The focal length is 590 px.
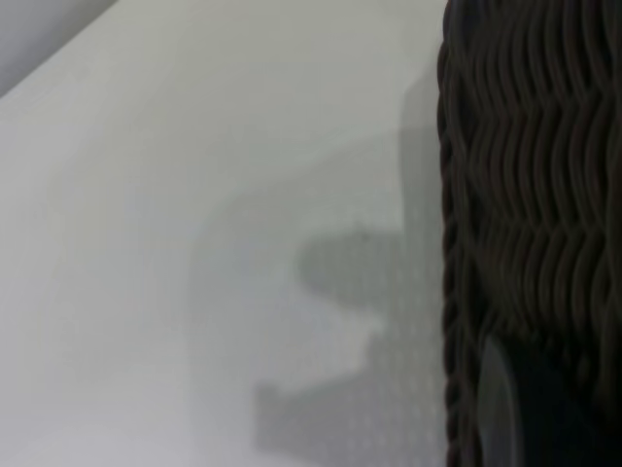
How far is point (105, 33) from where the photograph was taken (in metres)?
0.29

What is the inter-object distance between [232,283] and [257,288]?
11mm

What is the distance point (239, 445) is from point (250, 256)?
83 millimetres

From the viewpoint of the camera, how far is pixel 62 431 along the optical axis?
274 millimetres

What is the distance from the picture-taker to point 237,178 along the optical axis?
0.28 m

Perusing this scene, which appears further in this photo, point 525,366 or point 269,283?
point 269,283

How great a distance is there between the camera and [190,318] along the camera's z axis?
27.1 cm

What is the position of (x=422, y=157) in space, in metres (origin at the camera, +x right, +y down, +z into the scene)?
(0.046, -0.037, 0.262)

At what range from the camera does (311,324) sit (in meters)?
0.26

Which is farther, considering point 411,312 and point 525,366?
point 411,312

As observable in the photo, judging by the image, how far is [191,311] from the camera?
0.27 metres

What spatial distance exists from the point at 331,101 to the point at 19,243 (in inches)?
6.45

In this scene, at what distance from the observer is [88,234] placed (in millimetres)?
283

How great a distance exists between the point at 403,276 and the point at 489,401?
0.14 m

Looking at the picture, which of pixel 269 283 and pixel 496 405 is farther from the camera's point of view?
pixel 269 283

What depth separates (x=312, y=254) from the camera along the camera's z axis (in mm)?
266

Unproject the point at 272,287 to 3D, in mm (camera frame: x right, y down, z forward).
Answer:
(-20, 21, 267)

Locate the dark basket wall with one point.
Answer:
(535, 195)
